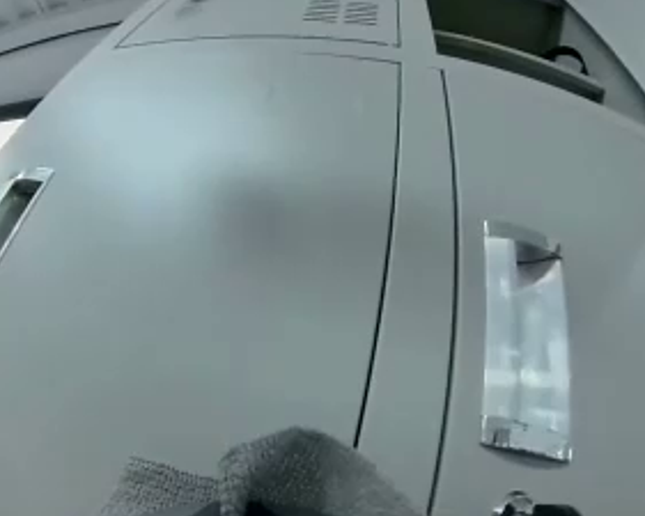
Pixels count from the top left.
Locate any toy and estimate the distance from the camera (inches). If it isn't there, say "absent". absent
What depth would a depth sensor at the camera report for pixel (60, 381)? 4.4 inches.
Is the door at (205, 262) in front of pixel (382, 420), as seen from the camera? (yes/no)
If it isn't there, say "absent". No.
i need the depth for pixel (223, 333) 5.1 inches.
